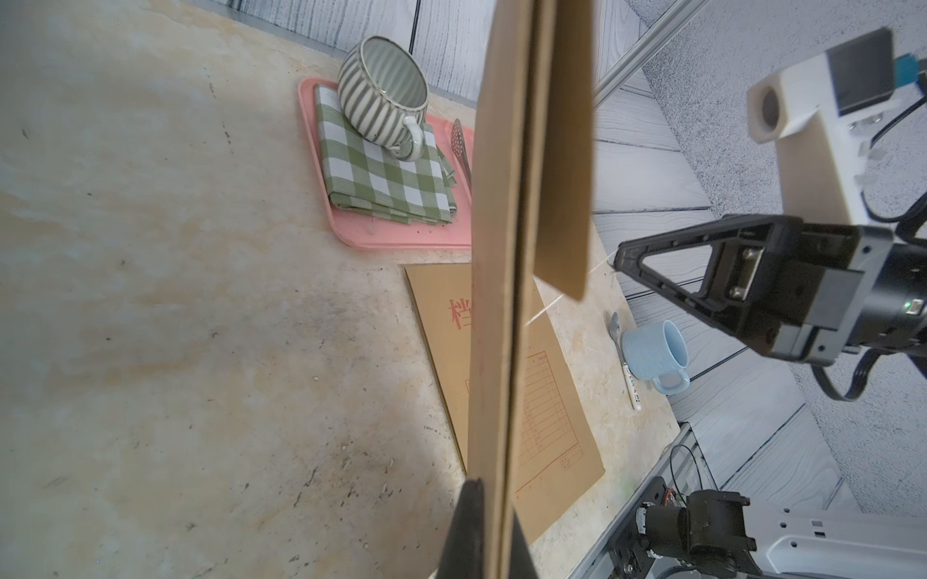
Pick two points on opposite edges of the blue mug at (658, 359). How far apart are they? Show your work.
Real span ≈ 11.9 cm
Edge pixels: (630, 369), (687, 350)
Span in the image = √((687 − 630)² + (369 − 350)²) = 60 px
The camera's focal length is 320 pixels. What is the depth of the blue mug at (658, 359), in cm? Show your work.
Depth = focal length × real span ÷ span in the image = 320 × 11.9 ÷ 60 = 63.5 cm
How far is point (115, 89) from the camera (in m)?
0.274
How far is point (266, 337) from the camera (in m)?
0.280
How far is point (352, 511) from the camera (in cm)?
27.6
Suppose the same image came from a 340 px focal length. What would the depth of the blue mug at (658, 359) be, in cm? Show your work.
Depth = focal length × real span ÷ span in the image = 340 × 11.9 ÷ 60 = 67.4 cm
